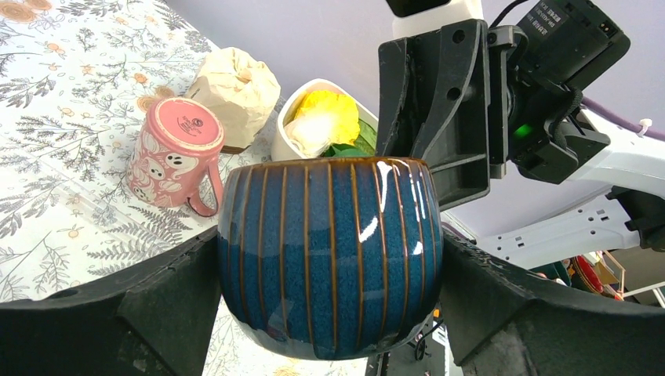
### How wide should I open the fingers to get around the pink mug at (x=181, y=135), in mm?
88 millimeters.

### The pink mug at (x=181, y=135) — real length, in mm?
135 millimeters.

